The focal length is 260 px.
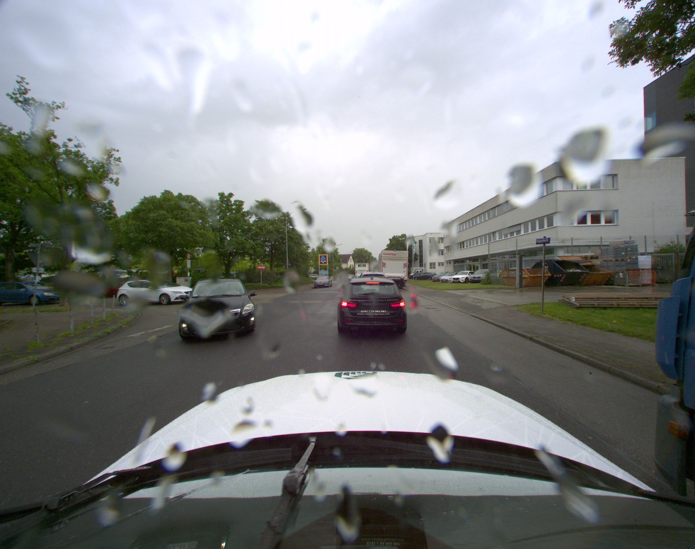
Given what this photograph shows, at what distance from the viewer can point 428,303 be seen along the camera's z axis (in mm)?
13533

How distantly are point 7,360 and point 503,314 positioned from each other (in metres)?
13.0

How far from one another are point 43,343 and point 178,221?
15944 mm

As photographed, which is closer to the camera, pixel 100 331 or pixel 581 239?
pixel 100 331

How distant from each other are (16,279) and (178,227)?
17.3 metres

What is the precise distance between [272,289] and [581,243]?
32.1 metres

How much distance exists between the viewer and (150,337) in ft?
22.6

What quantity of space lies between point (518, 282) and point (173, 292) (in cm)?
2311

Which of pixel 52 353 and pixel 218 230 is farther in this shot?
pixel 218 230

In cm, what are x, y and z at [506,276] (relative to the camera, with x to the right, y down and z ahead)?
(1323, 30, 2237)

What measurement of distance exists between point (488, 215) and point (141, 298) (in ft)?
146

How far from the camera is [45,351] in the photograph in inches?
214

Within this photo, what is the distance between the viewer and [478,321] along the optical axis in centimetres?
870

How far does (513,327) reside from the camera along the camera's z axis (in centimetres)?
741

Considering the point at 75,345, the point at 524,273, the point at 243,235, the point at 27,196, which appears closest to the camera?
the point at 75,345

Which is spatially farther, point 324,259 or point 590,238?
point 324,259

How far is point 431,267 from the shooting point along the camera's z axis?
251 ft

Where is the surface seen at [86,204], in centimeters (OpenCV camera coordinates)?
(-1315, -332, 1285)

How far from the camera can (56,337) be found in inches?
262

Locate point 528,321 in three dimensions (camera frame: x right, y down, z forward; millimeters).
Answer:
(5570, 1504, 8239)

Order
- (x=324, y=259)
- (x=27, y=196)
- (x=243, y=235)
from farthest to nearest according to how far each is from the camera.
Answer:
1. (x=324, y=259)
2. (x=243, y=235)
3. (x=27, y=196)

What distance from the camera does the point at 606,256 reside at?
2062 cm

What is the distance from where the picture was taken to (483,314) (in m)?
9.86
